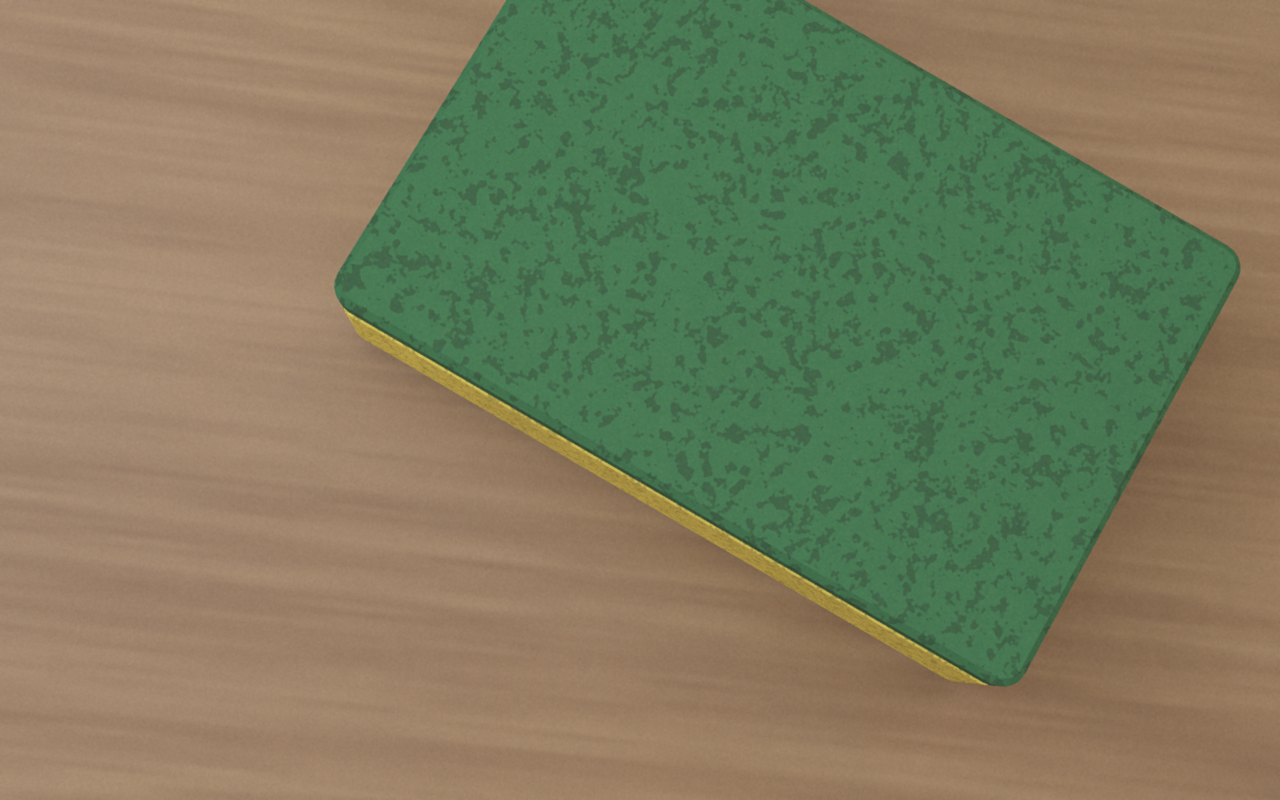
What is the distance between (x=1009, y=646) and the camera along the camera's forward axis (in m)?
0.232

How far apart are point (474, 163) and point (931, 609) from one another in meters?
0.080

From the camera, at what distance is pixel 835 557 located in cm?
23.2

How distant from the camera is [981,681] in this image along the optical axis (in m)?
0.236

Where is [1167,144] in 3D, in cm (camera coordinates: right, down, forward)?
(7.7, -3.7, 27.1)

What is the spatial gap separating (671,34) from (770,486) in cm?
6.0

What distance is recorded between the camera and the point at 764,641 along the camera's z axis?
259mm

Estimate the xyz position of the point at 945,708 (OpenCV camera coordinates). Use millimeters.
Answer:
(43, 43, 259)

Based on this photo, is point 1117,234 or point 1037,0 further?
point 1037,0

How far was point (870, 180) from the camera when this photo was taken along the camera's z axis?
0.782 feet

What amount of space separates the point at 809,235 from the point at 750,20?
0.029 metres

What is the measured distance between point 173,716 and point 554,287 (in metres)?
0.080

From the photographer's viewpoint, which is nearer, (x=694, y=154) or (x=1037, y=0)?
(x=694, y=154)

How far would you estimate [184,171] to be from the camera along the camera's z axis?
0.262 metres

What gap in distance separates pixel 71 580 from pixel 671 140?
0.333ft

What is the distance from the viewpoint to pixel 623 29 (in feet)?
0.784

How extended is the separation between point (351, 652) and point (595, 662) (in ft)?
0.110

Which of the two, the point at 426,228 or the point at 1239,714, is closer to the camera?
the point at 426,228

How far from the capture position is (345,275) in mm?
233

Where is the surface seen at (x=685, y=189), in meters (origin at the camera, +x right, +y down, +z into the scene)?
(0.006, -0.027, 0.237)

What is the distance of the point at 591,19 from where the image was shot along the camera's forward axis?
23.9 cm
